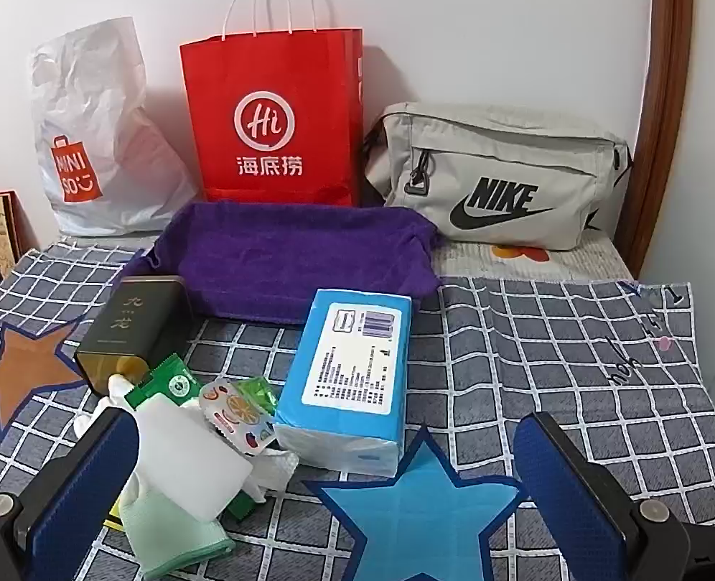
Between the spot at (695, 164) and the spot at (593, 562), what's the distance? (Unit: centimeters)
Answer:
About 70 cm apart.
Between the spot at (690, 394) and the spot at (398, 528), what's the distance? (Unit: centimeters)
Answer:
About 33 cm apart.
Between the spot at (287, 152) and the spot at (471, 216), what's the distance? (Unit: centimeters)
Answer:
About 26 cm apart.
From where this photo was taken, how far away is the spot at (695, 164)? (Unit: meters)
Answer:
I'd say 0.51 m.
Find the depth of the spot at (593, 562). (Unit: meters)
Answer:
Approximately 0.06 m.
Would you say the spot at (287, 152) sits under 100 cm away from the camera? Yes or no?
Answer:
Yes
